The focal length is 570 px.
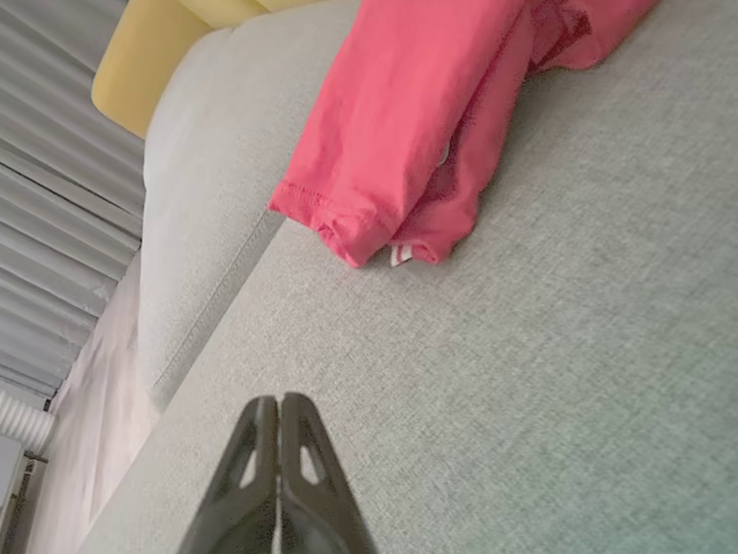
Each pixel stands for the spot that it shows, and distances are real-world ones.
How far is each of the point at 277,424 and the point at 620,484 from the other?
8.8 centimetres

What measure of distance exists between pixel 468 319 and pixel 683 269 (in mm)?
62

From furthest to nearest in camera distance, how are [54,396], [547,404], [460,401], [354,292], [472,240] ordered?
[54,396] → [354,292] → [472,240] → [460,401] → [547,404]

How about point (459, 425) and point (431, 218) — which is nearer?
point (459, 425)

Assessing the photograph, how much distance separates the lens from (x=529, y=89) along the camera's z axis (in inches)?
9.40

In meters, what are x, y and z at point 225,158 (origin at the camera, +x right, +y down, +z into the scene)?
(-0.177, -0.145, 0.711)

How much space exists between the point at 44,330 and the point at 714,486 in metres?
4.059

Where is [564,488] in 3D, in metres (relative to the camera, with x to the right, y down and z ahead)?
(0.048, 0.052, 0.142)

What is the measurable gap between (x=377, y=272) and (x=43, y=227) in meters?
3.683

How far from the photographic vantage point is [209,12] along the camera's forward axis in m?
1.948

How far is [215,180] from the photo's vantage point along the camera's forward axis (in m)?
0.706

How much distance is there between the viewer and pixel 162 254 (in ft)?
2.554

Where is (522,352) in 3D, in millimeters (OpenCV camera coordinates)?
(44, 22, 173)

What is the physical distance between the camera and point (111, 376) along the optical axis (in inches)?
95.64

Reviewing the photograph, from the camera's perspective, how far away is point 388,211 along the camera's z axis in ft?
0.713

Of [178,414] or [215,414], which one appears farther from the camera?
[178,414]

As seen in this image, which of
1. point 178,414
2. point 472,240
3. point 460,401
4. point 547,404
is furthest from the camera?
point 178,414

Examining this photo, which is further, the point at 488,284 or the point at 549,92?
the point at 549,92

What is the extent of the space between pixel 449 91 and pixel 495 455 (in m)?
0.122

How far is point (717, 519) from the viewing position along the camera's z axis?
0.119 meters

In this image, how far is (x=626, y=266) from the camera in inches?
6.49

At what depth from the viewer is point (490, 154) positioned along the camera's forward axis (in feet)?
0.710

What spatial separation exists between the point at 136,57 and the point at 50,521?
81.22 inches
